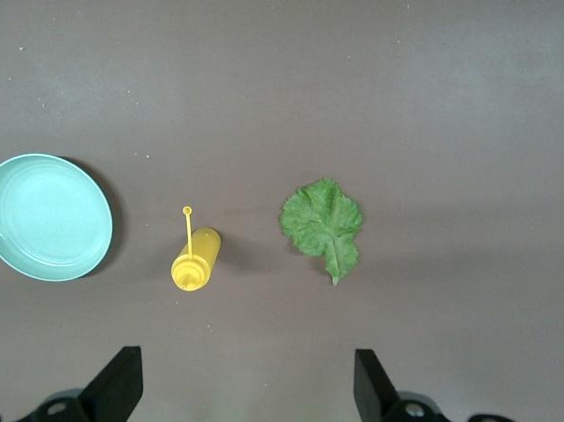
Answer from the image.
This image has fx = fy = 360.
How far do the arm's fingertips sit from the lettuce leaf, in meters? 0.410 m
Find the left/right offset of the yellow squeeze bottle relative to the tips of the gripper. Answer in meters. left by 0.085 m
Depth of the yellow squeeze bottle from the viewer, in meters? 0.432 m
